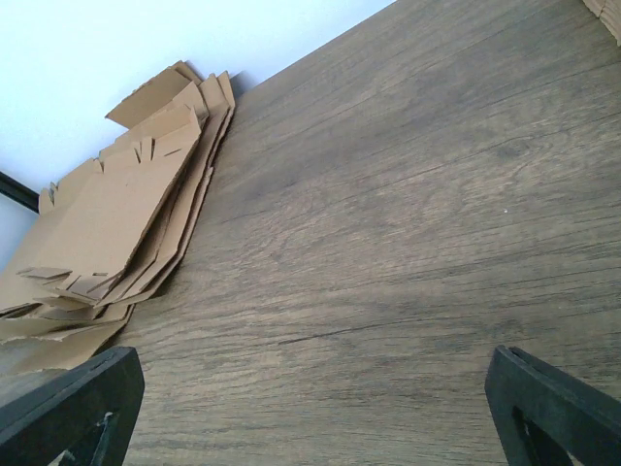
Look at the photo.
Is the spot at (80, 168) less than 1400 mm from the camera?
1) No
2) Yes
2)
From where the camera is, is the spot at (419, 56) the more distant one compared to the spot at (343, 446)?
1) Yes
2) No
1)
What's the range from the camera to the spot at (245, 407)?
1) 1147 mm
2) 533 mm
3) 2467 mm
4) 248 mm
4)
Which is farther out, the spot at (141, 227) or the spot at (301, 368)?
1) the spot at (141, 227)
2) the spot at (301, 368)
1)
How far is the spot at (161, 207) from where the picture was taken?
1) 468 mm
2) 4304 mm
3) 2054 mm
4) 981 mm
1)
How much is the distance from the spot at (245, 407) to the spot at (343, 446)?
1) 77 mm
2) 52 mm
1)
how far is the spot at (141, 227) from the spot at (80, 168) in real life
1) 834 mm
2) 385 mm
2)
